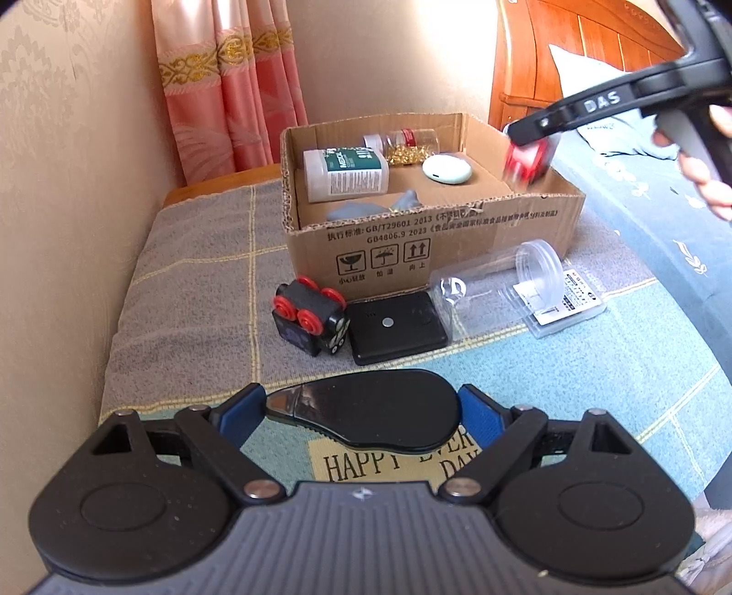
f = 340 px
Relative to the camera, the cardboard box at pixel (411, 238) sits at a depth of twenty-three centimetres.
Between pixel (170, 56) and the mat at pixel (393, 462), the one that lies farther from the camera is pixel (170, 56).
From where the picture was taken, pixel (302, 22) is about seventy-five centimetres away.
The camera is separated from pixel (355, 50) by eighty-five centimetres.
